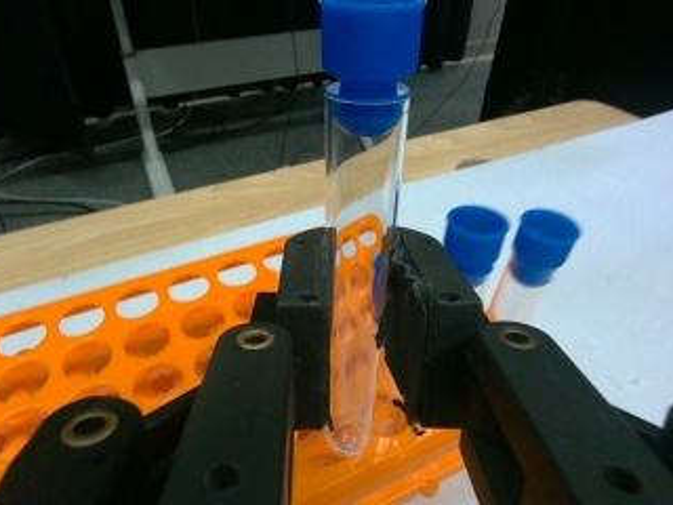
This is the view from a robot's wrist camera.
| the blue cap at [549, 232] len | 23 millimeters. |
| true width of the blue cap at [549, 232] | 15 millimeters. |
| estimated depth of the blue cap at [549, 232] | 129 millimeters. |
